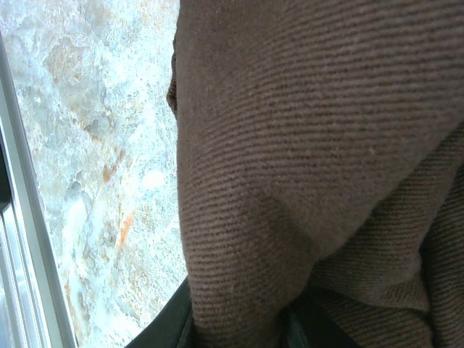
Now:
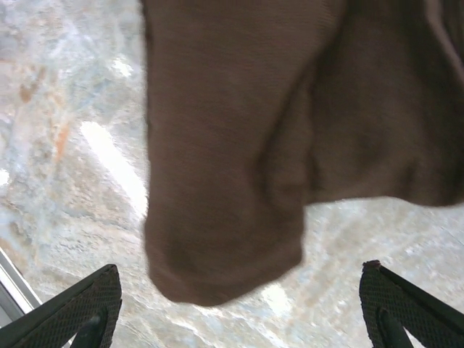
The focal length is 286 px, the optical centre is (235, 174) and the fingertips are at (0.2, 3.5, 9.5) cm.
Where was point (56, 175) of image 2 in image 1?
[116, 263]
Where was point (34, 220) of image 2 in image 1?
[94, 298]
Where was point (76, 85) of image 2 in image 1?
[145, 175]
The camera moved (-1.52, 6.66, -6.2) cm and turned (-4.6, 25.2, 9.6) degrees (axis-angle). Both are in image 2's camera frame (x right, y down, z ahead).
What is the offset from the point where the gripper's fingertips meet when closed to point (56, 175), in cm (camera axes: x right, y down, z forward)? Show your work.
In image 1: (116, 263)
Lens distortion: small
Corrected for the turn = (116, 263) rotated by (4.6, -25.2, -9.6) degrees = (-48, 301)
Disparity in y = 301 - 175 = 126 px
Pixels from centre = 301 - 174 = 127 px
Depth = (focal length · move down - pixels from centre · move ahead) / disparity = (286 · 6.66 - 127 · (-6.2)) / 126 = (1904.76 - (-787.4)) / 126 = 2692.16 / 126 = 21.4 cm
Right of the camera ≈ -13.6 cm
Down from the camera ≈ 0.1 cm
From the fingertips = (right, down, depth) - fingertips = (-13.6, 0.1, 21.4) - (0.2, 3.5, 9.5) = (-13.8, -3.4, 11.9) cm
Is that point where the fingertips would close? no
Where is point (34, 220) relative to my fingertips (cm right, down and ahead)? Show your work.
In image 1: (94, 298)
Lens distortion: small
Corrected for the turn = (94, 298) rotated by (4.6, -25.2, -9.6) degrees = (-74, 355)
Disparity in y = 355 - 220 = 135 px
Pixels from centre = 355 - 174 = 181 px
Depth = (focal length · move down - pixels from centre · move ahead) / disparity = (286 · 6.66 - 181 · (-6.2)) / 135 = (1904.76 - (-1122.2)) / 135 = 3026.96 / 135 = 22.4 cm
Right of the camera ≈ -15.9 cm
Down from the camera ≈ 3.6 cm
From the fingertips = (right, down, depth) - fingertips = (-15.9, 3.6, 22.4) - (0.2, 3.5, 9.5) = (-16.1, 0.1, 12.9) cm
Is that point where the fingertips would close? no
